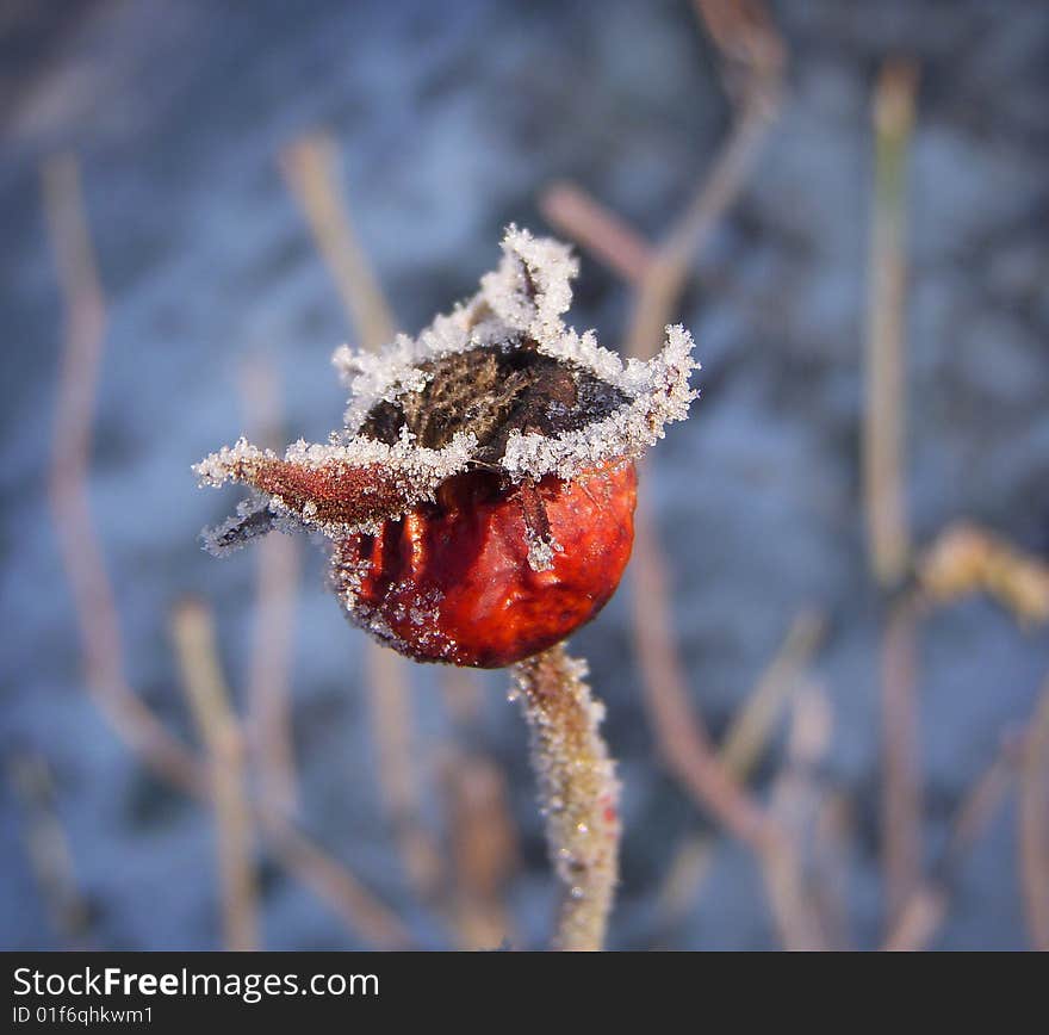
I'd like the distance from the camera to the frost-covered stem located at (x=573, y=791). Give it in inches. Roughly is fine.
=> about 3 in
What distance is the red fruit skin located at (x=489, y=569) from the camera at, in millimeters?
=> about 78 mm
